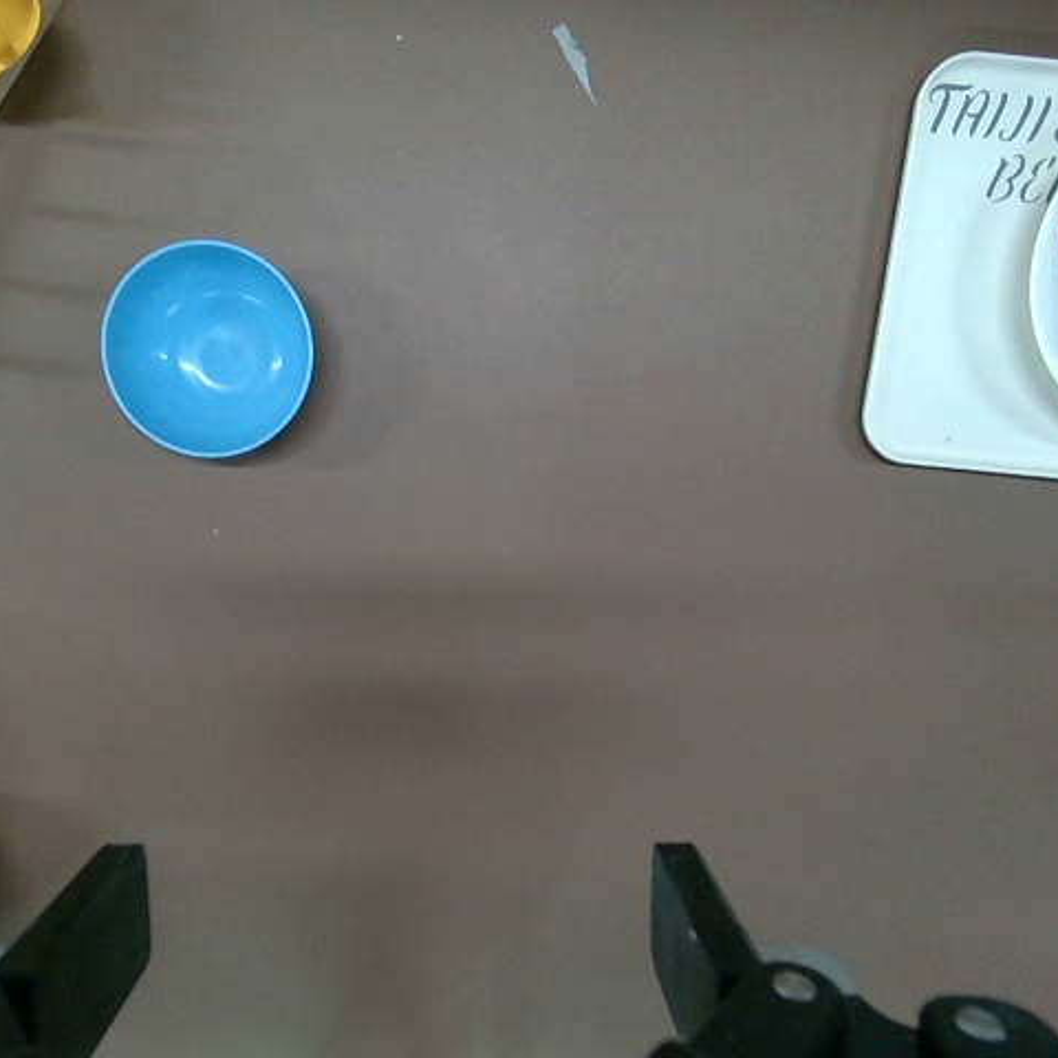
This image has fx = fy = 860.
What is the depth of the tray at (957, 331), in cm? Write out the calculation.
Actual span ≈ 26.5 cm
Edges: (1006, 472), (1044, 59)
Span in the image = √((1044 - 1006)² + (472 - 59)²) = 415 px
Distance from the camera = focal length · actual span / span in the image = 860 · 26.5 / 415 = 54.9 cm
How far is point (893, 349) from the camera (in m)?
0.577
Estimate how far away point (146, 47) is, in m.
0.554
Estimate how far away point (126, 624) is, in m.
0.619
